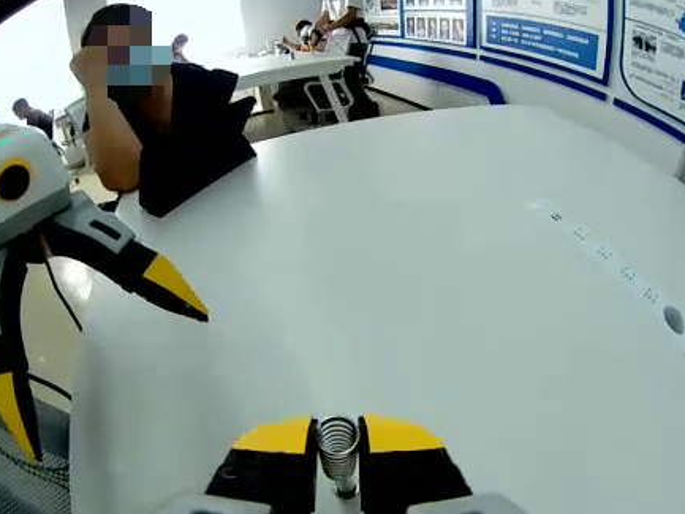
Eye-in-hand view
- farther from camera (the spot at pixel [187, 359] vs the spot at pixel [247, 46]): the spot at pixel [247, 46]
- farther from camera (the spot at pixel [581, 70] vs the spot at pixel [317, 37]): the spot at pixel [317, 37]
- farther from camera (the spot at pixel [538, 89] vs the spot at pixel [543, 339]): the spot at pixel [538, 89]
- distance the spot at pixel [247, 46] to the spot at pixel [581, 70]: 3.65 meters
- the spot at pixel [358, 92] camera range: 2.29 meters
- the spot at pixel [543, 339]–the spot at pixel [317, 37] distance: 2.49 meters
